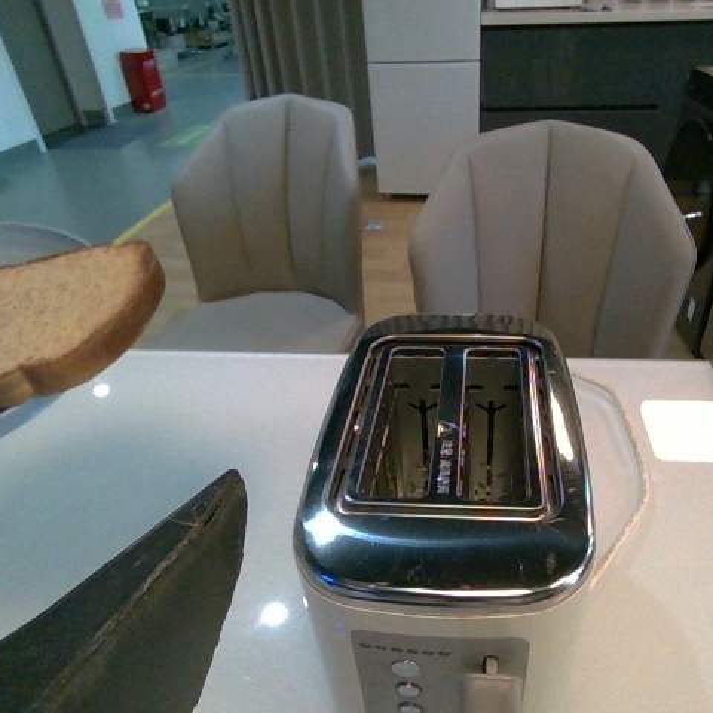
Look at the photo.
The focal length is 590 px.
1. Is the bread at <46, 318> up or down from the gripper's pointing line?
down
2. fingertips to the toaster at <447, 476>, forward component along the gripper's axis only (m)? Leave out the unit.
0.172
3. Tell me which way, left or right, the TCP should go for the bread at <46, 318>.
left
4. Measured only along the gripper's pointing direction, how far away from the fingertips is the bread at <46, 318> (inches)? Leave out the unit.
6.3
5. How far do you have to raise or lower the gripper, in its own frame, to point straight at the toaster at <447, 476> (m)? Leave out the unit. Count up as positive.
-0.144
